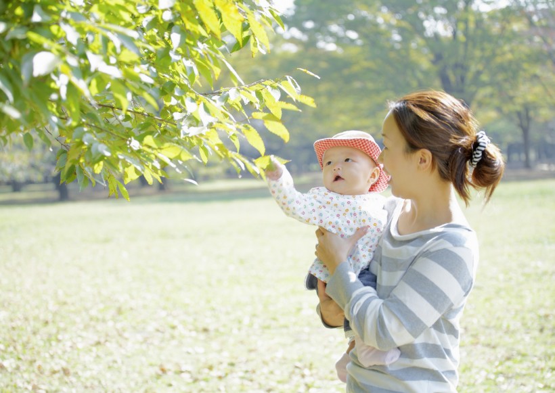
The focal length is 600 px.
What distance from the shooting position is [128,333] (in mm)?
6609

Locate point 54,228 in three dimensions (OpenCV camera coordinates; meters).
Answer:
(-6.18, 0.90, 16.67)

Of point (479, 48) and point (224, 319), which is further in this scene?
point (479, 48)

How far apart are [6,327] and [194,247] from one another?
6027mm

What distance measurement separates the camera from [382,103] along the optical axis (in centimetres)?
3516

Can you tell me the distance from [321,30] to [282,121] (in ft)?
112

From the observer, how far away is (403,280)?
193 centimetres

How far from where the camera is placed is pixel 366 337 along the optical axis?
1919 mm

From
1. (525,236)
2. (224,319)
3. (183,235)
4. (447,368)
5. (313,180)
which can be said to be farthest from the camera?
(313,180)

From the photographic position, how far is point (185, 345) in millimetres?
6160

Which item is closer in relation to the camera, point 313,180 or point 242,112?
point 242,112

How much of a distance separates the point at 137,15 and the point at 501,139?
182ft

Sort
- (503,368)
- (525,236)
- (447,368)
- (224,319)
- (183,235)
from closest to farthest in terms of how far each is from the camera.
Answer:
(447,368), (503,368), (224,319), (525,236), (183,235)

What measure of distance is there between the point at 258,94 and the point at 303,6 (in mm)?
34484

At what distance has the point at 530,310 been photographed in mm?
6914

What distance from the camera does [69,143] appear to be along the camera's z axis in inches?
98.3

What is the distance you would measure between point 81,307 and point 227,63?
656cm

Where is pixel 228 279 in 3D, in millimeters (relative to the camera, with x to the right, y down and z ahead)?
(-770, 1296, 9438)

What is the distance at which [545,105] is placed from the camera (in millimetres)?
32938

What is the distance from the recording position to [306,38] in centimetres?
3688

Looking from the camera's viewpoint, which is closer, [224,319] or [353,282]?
[353,282]

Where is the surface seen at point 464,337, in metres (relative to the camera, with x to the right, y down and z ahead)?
(1.91, 1.44, 6.14)

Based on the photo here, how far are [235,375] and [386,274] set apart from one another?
3551mm
